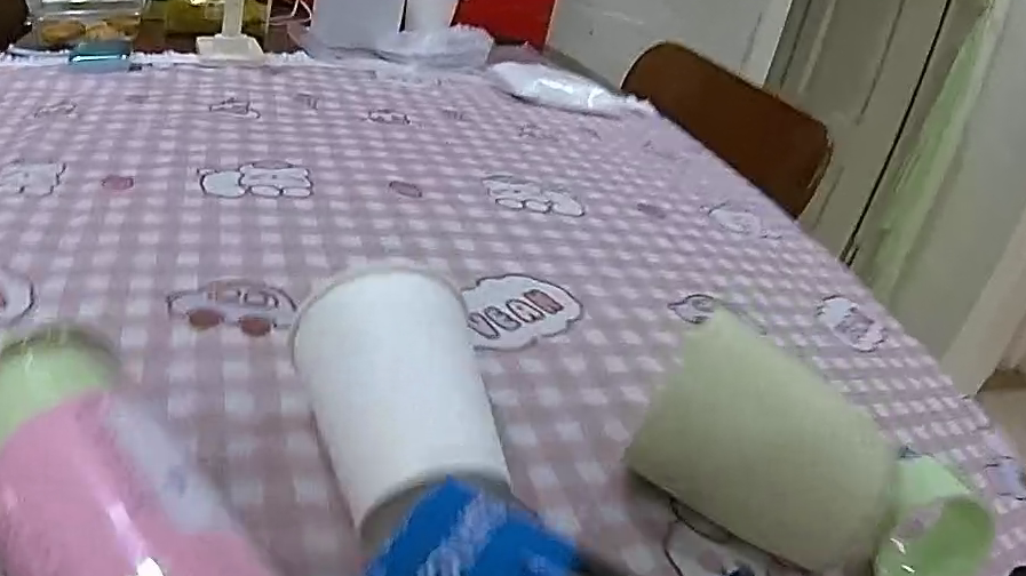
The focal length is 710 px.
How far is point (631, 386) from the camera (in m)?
0.352
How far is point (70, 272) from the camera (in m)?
0.337
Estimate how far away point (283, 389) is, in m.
0.300
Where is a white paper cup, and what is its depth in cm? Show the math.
Pixel: (386, 364)
Opposite edges: (313, 411), (477, 365)
Size in the image = √((477 - 313)² + (411 - 365)²) = 170 px
Actual size ≈ 5.9 cm
Distance = focal length · actual size / size in the image = 710 · 5.9 / 170 = 24.6 cm
